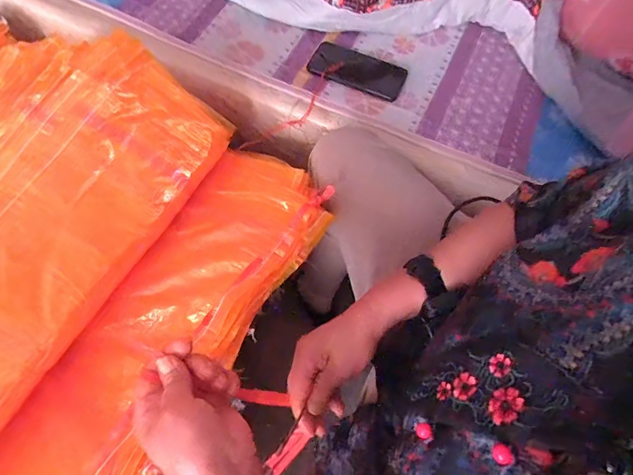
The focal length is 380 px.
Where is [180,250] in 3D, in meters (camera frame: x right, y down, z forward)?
(-0.176, 0.016, 0.489)

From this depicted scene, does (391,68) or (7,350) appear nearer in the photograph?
(7,350)

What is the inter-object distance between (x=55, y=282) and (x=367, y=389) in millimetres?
370

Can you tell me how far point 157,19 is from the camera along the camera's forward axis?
0.68m

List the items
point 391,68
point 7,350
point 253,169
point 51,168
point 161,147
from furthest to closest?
point 391,68 → point 253,169 → point 161,147 → point 51,168 → point 7,350

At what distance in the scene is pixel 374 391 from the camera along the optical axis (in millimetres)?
401

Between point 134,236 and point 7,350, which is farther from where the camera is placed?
point 134,236

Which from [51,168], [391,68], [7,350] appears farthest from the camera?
[391,68]

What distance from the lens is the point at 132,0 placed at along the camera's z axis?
0.68 metres

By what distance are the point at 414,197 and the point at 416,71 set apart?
265 mm

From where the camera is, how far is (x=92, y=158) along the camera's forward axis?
456 millimetres

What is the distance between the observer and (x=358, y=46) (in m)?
0.64

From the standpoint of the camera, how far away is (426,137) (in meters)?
0.59

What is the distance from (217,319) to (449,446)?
0.28 metres

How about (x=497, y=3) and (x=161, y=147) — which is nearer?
(x=161, y=147)

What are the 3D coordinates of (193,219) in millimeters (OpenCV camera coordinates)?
(-167, -24, 514)

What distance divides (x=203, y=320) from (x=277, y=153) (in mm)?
384

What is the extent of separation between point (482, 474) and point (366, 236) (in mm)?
382

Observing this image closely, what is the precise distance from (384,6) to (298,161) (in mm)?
286

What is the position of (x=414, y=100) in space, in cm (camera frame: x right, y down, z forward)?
(16.3, -22.8, 62.6)

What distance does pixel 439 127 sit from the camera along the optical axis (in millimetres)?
591

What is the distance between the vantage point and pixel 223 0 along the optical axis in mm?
695

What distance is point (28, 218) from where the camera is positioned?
419mm
